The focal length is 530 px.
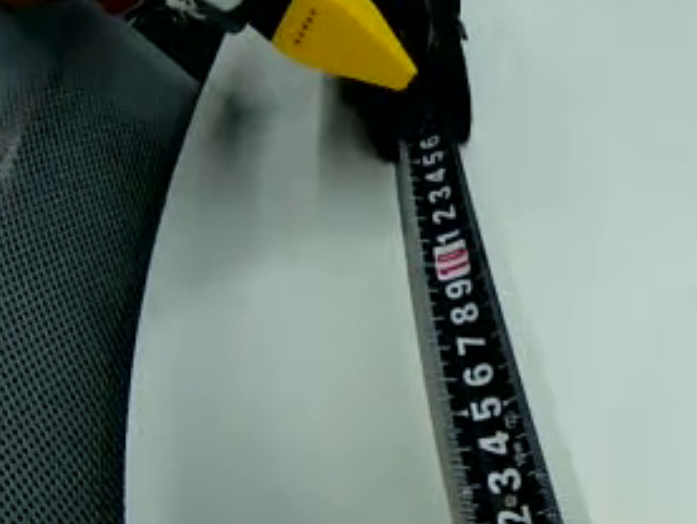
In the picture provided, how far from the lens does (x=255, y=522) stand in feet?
0.49

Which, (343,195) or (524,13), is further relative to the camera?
(524,13)

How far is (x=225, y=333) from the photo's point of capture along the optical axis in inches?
7.75

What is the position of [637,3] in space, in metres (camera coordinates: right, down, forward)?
(0.149, -0.152, 0.243)

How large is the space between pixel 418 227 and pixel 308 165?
0.267 feet

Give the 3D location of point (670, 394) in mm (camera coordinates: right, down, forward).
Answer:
(87, 37, 124)

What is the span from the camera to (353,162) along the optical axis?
0.743ft

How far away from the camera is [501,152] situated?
20.1 cm

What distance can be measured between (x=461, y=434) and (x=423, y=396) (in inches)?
1.05

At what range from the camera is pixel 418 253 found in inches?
6.73

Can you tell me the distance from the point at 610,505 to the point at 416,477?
0.05m

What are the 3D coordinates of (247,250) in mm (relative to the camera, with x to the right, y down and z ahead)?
(-42, -5, 218)

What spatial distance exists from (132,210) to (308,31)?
15.8cm

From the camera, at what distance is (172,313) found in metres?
0.21

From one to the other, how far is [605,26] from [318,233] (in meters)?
0.18

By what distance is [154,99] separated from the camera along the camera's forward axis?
31.5 cm

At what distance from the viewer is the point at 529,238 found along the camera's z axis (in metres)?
0.17

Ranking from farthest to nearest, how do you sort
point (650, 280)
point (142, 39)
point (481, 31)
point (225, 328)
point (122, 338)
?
point (142, 39) → point (481, 31) → point (122, 338) → point (225, 328) → point (650, 280)

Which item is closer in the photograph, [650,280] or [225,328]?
[650,280]

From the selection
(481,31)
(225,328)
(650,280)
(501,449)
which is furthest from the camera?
(481,31)

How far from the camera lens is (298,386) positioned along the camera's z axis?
17.1cm

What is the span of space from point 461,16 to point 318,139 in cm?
11.6

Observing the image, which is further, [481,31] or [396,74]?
[481,31]
